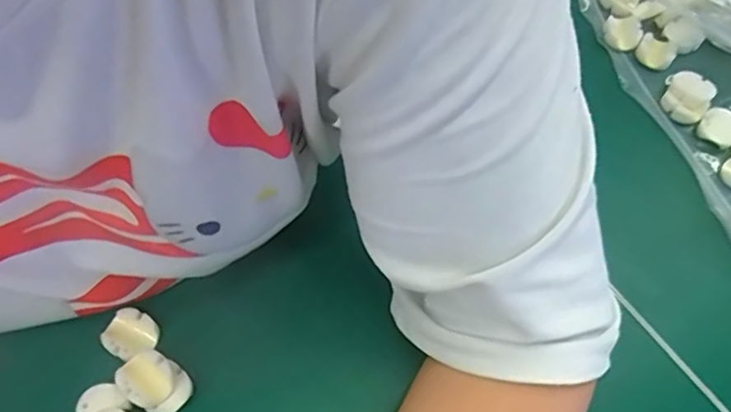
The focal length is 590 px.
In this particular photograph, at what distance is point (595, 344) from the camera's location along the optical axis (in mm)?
255

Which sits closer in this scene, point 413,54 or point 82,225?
point 413,54

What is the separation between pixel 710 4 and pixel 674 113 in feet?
0.275

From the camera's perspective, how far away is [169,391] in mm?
297

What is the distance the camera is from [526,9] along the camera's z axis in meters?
0.173

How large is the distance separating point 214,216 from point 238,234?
0.024 meters

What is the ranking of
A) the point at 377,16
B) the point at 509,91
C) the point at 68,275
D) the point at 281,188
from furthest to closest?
the point at 68,275 > the point at 281,188 > the point at 509,91 > the point at 377,16

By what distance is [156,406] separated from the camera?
0.972ft

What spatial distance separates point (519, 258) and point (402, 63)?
94mm

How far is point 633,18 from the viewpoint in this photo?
0.428m

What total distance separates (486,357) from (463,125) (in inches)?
4.46

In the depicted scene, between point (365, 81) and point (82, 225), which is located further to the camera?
point (82, 225)

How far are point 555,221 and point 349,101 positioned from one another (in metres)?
0.092

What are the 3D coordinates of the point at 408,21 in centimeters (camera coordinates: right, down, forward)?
(1.1, -4.9, 15.7)

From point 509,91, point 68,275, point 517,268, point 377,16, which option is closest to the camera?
point 377,16

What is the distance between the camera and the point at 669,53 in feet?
1.367

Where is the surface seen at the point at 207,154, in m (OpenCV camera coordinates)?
(-0.058, -0.019, 0.219)

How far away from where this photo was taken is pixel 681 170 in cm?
37.9

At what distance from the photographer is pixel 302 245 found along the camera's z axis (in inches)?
14.12

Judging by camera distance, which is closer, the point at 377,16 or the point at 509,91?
the point at 377,16

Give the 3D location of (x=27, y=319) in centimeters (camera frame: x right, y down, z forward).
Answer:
(-17.6, 5.9, 30.8)

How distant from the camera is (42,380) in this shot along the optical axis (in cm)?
35.1
